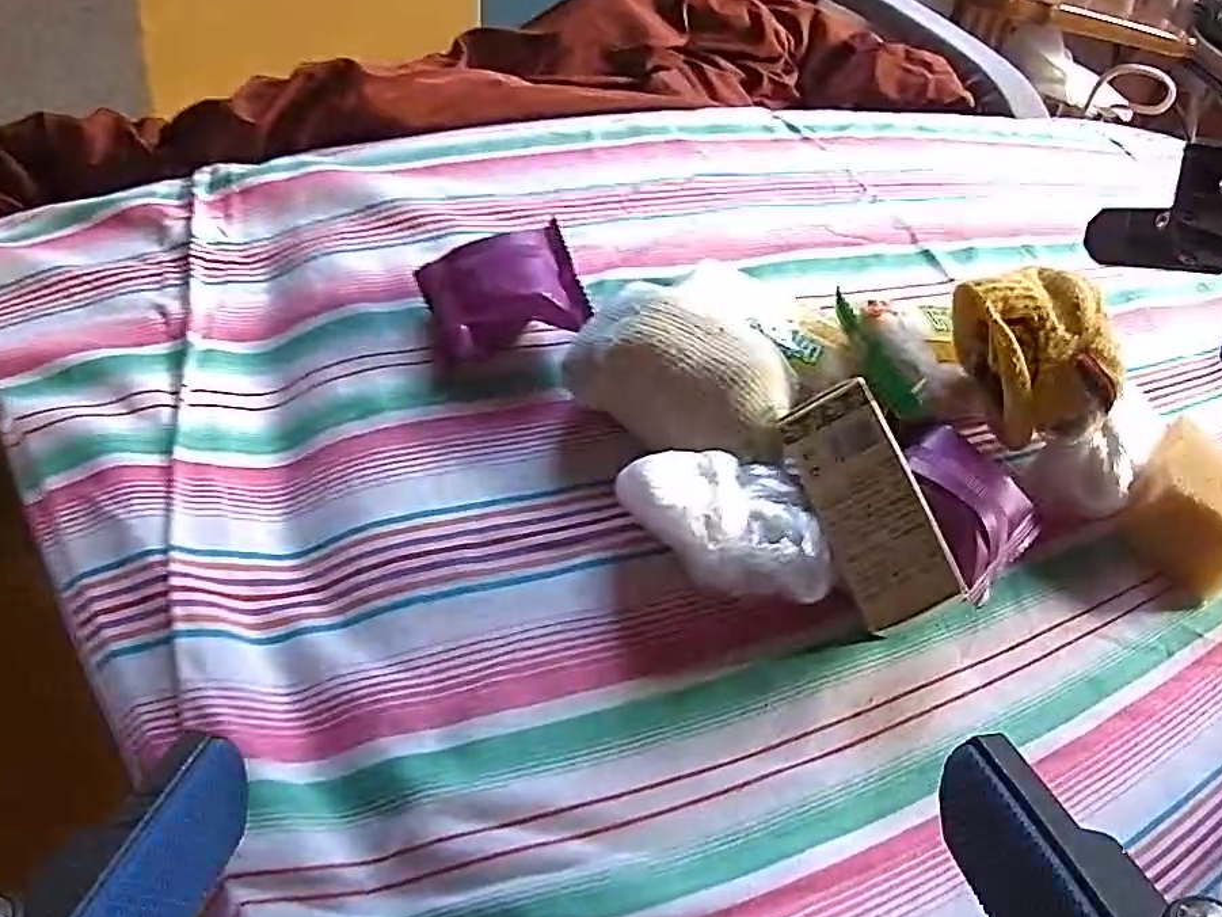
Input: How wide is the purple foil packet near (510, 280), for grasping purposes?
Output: 2.2 inches
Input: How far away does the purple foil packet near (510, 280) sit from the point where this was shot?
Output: 11.5 inches
